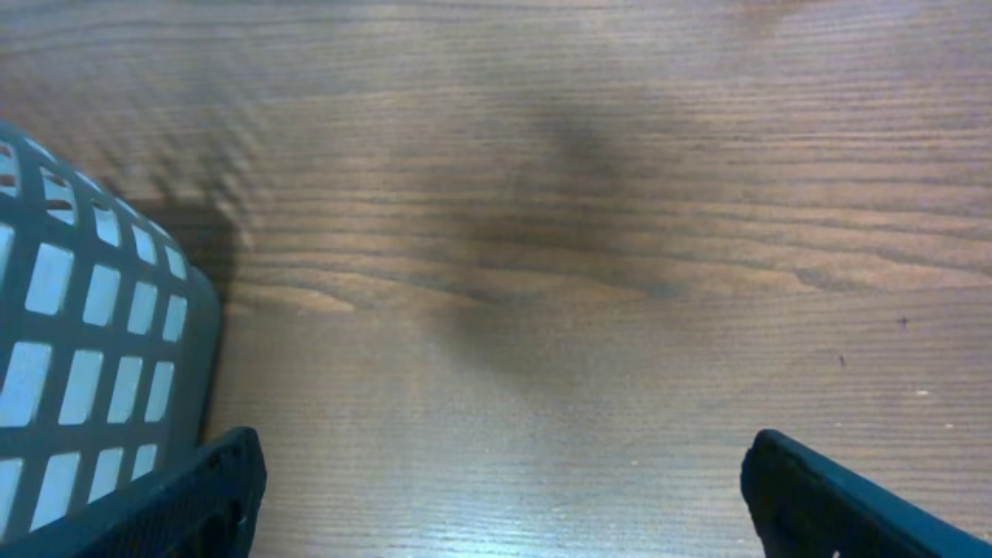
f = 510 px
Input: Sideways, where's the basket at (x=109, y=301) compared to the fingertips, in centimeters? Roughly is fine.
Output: Around 15 centimeters left.
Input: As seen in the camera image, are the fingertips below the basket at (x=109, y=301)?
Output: Yes.
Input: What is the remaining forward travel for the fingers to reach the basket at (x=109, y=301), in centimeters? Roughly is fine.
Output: Around 10 centimeters to go.
